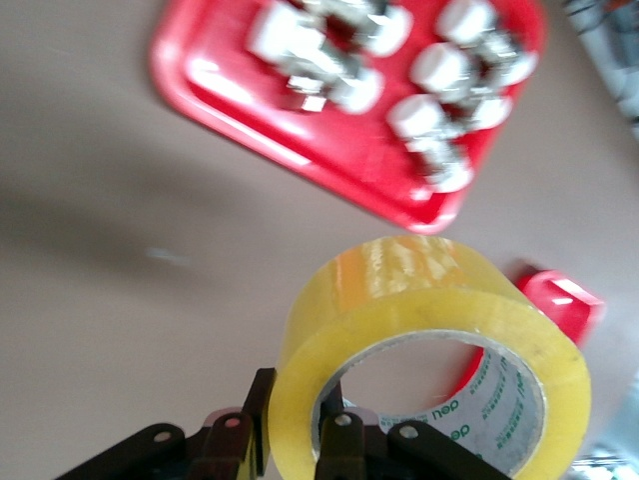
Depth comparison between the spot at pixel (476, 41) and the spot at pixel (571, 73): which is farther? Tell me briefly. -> Probably the spot at pixel (571, 73).
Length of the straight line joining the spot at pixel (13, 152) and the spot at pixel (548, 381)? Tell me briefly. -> Around 34.1 centimeters.
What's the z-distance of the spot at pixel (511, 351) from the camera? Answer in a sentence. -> That's 11.9 centimeters.
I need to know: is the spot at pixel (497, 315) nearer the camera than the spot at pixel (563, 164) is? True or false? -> true
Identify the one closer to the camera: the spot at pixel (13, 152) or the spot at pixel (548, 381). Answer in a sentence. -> The spot at pixel (548, 381) is nearer the lens.
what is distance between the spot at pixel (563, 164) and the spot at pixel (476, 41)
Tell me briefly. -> Somewhere around 30.7 centimeters.
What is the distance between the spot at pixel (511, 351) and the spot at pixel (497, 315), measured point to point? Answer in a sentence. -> They're about 1.5 centimeters apart.
